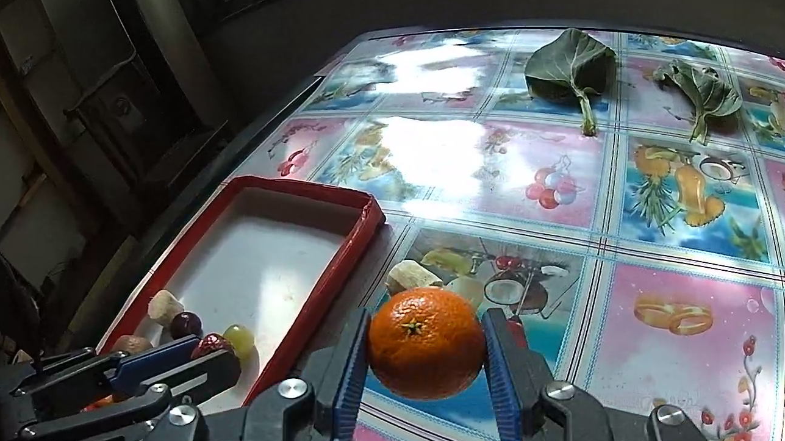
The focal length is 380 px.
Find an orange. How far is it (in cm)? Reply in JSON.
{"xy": [426, 342], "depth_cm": 10.0}
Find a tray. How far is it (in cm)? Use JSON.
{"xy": [263, 260], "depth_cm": 30.9}
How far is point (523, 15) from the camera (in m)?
1.067
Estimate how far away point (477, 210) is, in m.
0.285
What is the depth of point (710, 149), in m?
0.262
